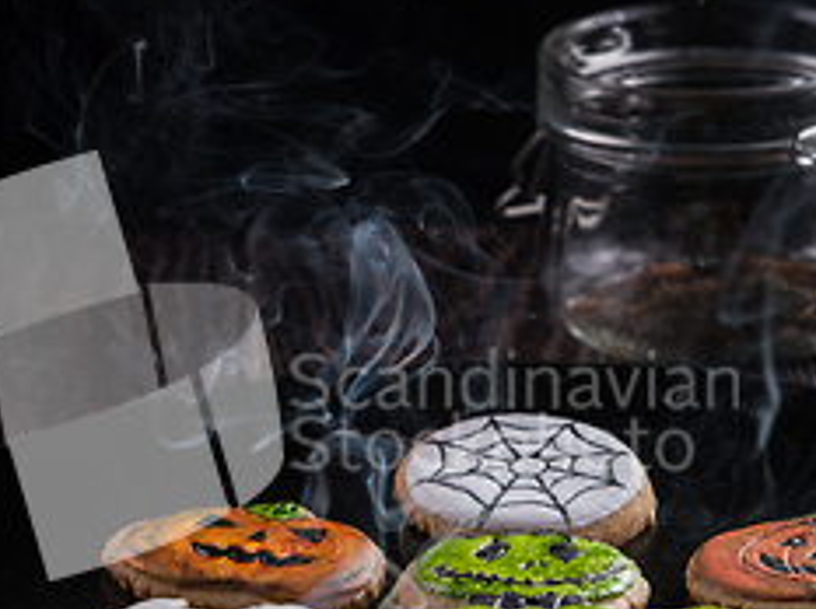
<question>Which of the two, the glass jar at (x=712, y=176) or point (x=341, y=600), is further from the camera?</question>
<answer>glass jar at (x=712, y=176)</answer>
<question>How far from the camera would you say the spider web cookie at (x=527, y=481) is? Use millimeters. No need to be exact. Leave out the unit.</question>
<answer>611</answer>
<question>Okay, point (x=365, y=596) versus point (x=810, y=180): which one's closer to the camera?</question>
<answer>point (x=365, y=596)</answer>
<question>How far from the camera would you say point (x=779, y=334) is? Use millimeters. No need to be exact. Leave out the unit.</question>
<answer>733</answer>
